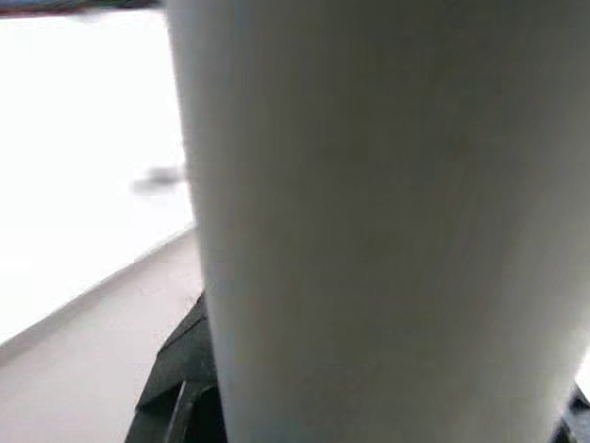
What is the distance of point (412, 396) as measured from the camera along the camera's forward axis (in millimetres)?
57

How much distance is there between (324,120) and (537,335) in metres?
0.04

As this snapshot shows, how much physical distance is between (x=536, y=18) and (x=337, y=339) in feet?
0.14

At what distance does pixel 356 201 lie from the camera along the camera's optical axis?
1.87 inches

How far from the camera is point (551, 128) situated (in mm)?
45

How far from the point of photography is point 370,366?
5.6 cm

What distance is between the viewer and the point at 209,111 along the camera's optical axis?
0.05m

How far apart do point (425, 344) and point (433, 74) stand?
3.3 centimetres

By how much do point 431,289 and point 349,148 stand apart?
20mm

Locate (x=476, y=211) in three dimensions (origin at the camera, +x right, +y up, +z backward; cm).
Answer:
(2.1, 0.1, -4.7)

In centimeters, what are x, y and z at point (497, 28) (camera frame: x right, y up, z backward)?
(2.1, 2.0, -4.2)

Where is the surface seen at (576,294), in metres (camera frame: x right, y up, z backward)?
(0.036, -0.009, -0.053)

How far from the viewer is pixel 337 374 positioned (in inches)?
2.25

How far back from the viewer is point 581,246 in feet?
0.17

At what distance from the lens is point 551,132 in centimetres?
4.5

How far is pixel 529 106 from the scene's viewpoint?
4.4 centimetres
